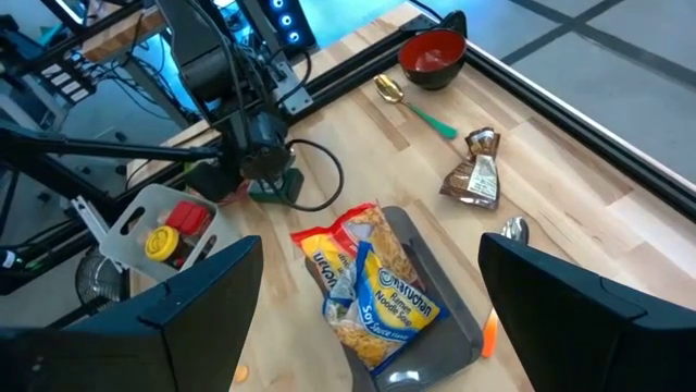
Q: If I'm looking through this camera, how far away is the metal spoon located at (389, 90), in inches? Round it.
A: 26 in.
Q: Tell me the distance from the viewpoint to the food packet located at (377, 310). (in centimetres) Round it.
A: 36 cm.
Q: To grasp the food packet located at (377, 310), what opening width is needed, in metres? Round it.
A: 0.10 m.
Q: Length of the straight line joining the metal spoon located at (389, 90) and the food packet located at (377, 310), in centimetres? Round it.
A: 43 cm.
